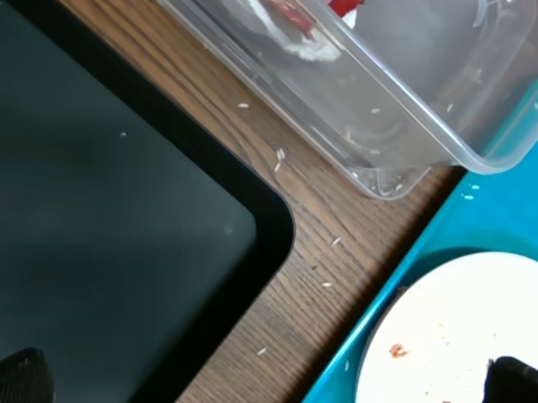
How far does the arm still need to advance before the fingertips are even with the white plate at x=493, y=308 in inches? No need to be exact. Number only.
7
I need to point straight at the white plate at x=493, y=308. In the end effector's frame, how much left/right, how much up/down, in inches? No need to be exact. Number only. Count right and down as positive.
[6, 5]
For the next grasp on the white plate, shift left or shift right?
right
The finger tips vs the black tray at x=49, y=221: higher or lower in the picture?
lower
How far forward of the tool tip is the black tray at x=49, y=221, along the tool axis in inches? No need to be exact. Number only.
6
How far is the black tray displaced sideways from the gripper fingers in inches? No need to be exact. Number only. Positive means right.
-5
